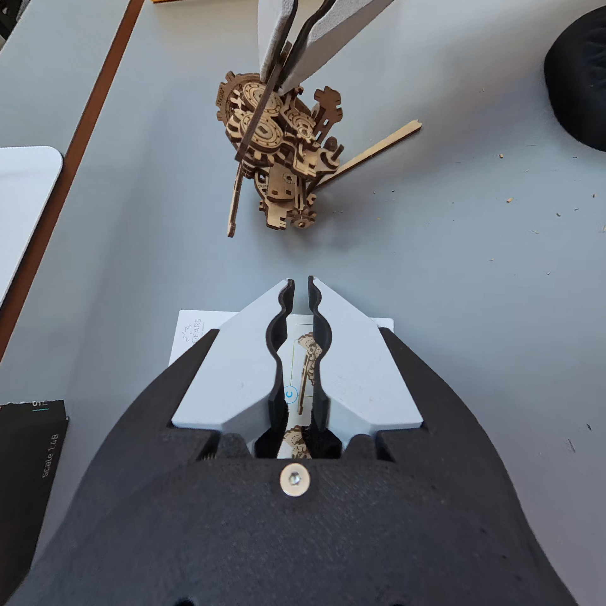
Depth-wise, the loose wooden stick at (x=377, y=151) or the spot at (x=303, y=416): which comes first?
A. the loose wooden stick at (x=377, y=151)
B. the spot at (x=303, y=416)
B. the spot at (x=303, y=416)
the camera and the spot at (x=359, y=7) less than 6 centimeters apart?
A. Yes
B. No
B. No
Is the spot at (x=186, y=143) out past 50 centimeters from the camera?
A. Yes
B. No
B. No
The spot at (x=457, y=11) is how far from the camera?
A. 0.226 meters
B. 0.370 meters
A. 0.226 meters
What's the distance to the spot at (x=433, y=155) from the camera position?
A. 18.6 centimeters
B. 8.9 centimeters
A. 18.6 centimeters
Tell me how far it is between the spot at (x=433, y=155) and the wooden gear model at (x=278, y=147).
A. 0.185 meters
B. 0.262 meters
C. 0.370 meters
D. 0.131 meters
D. 0.131 meters
